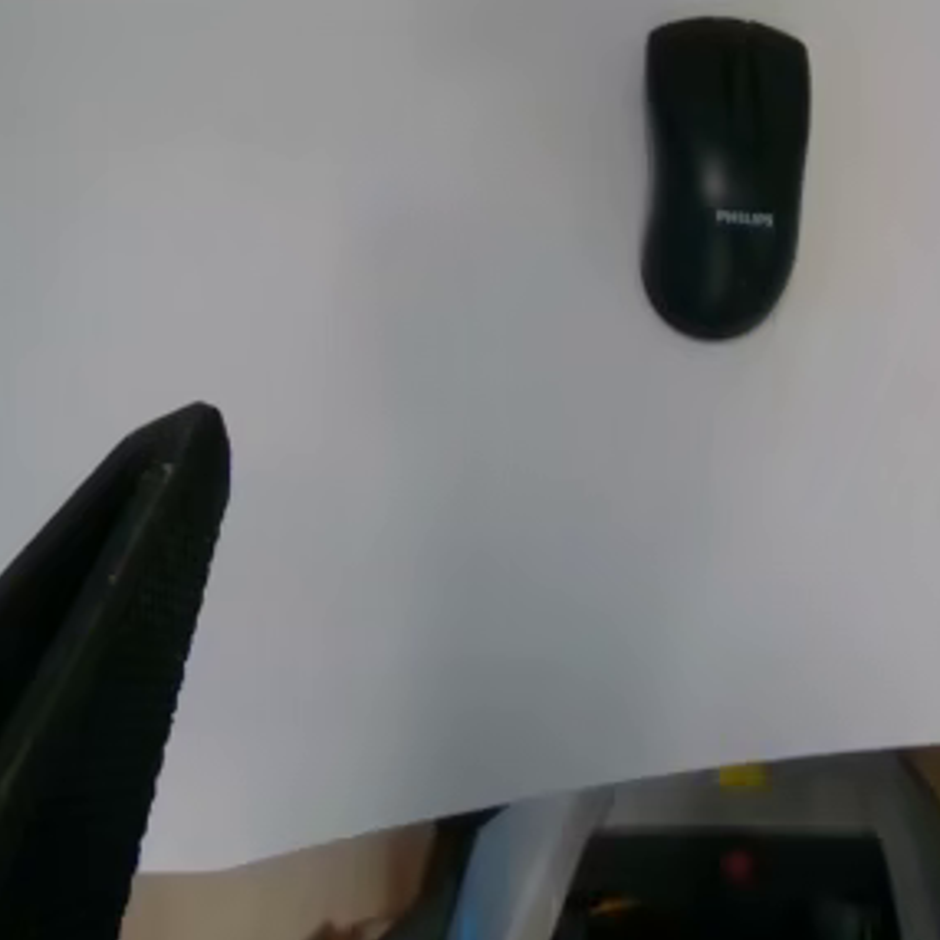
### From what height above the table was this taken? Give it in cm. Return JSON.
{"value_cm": 37.3}

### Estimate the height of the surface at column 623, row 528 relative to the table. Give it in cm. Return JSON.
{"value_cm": 0.0}

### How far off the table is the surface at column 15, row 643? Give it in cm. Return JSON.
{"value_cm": 28.1}

